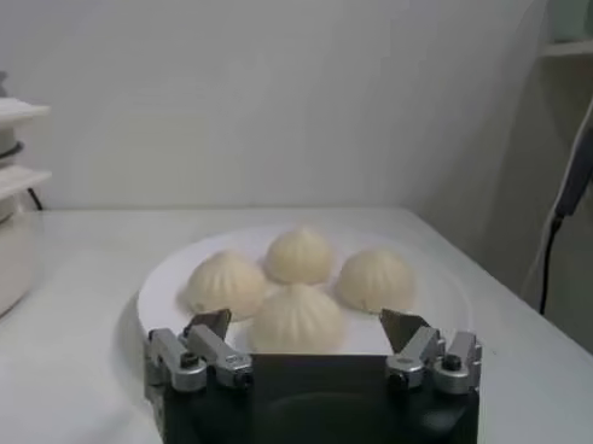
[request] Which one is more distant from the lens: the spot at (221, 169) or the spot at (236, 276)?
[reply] spot at (221, 169)
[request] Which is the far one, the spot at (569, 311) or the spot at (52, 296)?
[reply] spot at (569, 311)
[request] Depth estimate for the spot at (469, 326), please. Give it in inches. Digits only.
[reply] 14.0
